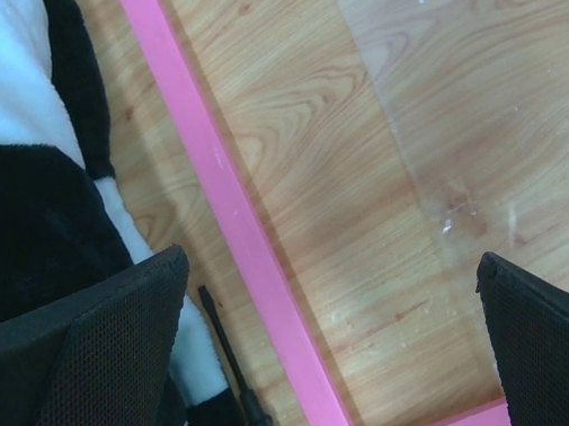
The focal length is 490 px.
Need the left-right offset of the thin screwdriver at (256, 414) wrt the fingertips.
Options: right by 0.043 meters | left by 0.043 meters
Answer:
left by 0.043 meters
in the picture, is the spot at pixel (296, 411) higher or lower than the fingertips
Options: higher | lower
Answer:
lower
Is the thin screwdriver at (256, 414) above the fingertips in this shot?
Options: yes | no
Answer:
no
